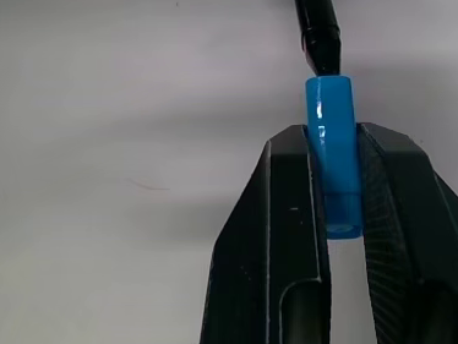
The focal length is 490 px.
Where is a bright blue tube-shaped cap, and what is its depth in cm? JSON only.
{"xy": [328, 153], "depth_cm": 9.4}
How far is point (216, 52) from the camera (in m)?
0.206
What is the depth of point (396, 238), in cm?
6.6
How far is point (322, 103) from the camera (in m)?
0.099
